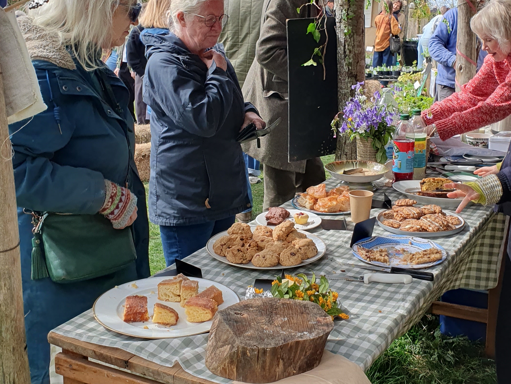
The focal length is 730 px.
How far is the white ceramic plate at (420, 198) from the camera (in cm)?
284.6
